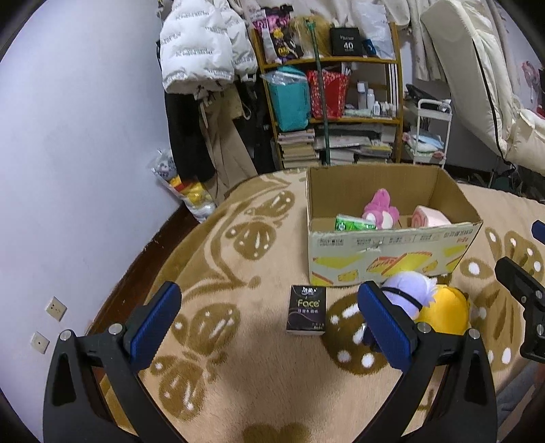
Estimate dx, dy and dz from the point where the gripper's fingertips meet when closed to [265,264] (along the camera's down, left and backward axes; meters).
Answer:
(0.033, 0.006, -0.206)

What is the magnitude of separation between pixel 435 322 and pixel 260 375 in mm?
214

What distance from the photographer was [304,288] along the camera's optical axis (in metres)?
0.26

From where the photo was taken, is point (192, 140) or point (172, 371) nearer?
point (172, 371)

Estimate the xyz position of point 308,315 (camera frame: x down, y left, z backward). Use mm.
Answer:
(112, -46, -233)

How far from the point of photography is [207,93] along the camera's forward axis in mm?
798

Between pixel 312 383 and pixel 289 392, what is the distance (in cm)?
2.8

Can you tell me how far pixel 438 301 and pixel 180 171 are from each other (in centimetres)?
107.1

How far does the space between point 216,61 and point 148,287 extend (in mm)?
1105

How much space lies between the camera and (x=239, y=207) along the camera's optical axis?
49.9 centimetres

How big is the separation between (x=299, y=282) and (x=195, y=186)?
90.8cm

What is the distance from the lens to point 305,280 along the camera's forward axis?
0.968 ft

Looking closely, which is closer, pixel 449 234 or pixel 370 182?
pixel 449 234

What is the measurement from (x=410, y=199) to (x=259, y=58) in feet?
3.03

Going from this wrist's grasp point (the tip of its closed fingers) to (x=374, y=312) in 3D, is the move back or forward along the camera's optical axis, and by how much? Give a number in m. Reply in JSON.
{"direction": "back", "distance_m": 0.046}

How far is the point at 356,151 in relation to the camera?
1027 mm

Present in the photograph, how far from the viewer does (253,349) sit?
0.23m

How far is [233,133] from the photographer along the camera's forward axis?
0.99 metres

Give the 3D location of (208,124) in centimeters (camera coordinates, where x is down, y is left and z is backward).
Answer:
(-47.0, 29.2, -89.8)

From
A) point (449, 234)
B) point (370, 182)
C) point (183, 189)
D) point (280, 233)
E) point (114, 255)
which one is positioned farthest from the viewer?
point (183, 189)

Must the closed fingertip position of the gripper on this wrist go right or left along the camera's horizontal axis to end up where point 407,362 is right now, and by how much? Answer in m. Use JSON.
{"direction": "right", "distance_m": 0.050}

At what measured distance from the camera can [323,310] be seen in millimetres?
235

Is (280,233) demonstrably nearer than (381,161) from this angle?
Yes

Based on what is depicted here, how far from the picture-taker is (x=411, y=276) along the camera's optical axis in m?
0.20

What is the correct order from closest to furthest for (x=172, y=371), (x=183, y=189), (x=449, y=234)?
(x=449, y=234) < (x=172, y=371) < (x=183, y=189)

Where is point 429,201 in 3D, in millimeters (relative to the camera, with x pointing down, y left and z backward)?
(-39, -298, -310)

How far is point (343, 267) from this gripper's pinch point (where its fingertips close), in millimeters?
144
